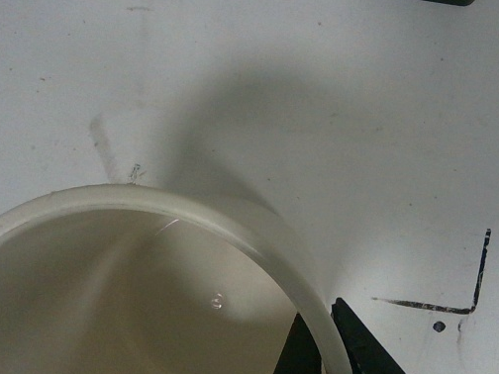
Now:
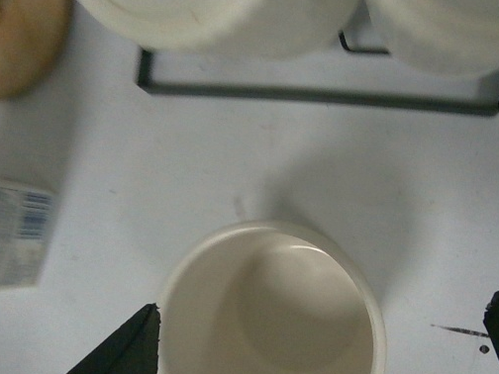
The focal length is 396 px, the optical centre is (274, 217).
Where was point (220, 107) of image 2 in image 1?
out of view
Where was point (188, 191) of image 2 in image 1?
[16, 110]
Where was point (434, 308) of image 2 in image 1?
[377, 276]
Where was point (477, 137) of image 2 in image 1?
[444, 34]
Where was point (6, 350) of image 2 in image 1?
out of view
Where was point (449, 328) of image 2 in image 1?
[397, 302]
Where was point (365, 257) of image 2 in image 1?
[286, 208]
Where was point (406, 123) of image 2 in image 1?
[346, 9]
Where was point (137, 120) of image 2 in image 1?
out of view
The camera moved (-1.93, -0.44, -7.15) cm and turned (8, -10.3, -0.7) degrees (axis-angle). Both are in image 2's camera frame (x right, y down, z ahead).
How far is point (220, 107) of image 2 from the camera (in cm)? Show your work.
In image 1: out of view, so can't triangulate
Depth ≈ 25.0 cm
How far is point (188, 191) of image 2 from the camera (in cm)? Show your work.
In image 1: (16, 110)
Lens distortion: small
Without the rotation = (16, 110) rotated by (-8, 10.3, 0.7) degrees = (114, 172)
Disparity in x = 114 - 188 = -74 px
Pixels from centre = 114 - 274 = -160 px
Depth = (focal length × move right - pixels from centre × move ahead) / disparity = (396 × (-1.93) - (-160) × (-7.15)) / (-74) = (-764.28 - 1144) / (-74) = -1908.28 / (-74) = 25.8 cm
